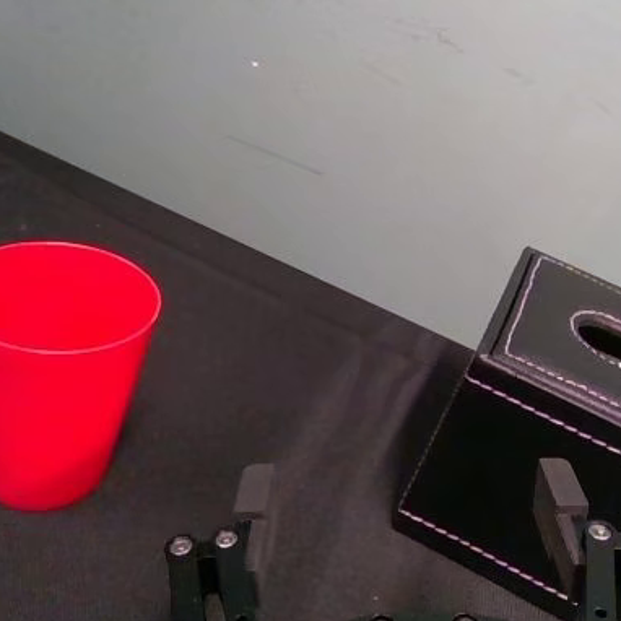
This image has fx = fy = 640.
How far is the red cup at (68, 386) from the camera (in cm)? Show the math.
Physical span ≈ 9.2 cm
Edges: (41, 242), (89, 491)
Span in pixels = √((89 − 41)² + (491 − 242)²) = 254 px
Distance = focal length × physical span / span in pixels = 640 × 9.2 / 254 = 23.2 cm
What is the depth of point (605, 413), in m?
0.219
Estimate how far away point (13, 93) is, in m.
0.805
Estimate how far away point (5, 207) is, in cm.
38.9
